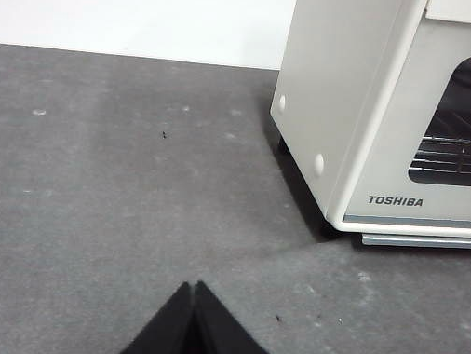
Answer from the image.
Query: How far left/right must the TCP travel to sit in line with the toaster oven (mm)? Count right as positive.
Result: 111
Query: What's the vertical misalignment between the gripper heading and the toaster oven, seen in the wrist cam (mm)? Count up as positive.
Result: 26
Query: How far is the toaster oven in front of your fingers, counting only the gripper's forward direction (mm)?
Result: 153
